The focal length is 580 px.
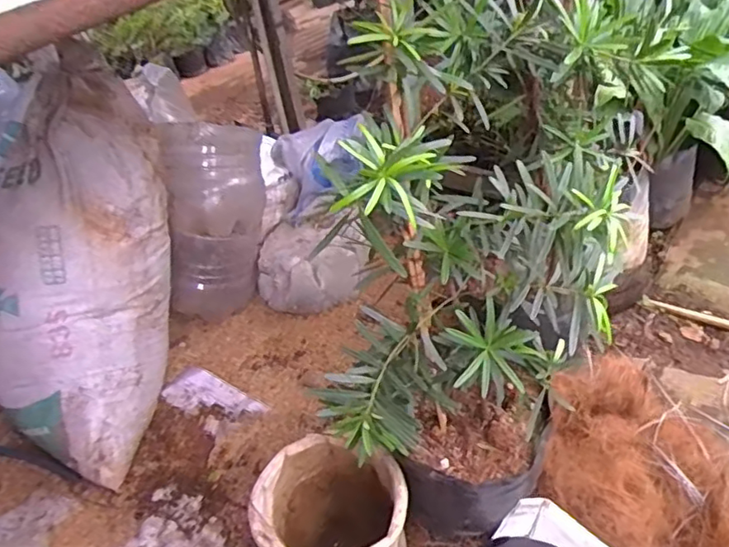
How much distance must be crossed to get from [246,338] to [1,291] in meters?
0.51

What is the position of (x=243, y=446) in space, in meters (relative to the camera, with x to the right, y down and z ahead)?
(-0.225, 0.321, 1.088)

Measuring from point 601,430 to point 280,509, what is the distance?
0.51 m

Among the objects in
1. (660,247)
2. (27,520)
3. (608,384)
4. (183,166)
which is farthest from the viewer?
(660,247)

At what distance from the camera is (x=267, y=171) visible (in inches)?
59.95

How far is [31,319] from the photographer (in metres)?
1.02

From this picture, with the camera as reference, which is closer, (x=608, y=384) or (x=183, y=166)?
(x=608, y=384)

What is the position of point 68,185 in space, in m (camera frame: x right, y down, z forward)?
(-0.503, -0.149, 1.003)

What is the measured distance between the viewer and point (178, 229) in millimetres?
1232

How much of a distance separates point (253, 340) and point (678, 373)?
34.90 inches

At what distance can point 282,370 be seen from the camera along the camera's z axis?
1.28 m

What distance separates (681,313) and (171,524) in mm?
1081

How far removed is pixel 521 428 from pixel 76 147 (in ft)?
2.77

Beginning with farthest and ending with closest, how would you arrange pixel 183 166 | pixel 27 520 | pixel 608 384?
pixel 183 166, pixel 27 520, pixel 608 384

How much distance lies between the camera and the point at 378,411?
676mm

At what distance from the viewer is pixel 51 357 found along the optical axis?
3.443 ft

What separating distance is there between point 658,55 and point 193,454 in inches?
39.66

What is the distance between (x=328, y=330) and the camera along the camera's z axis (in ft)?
4.41

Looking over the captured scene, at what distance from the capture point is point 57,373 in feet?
3.46

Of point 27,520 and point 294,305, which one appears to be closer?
point 27,520

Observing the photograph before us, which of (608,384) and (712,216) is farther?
(712,216)

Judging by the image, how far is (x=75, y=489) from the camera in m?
1.08

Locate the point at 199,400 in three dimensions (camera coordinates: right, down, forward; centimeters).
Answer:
(-33.8, 26.0, 120.7)
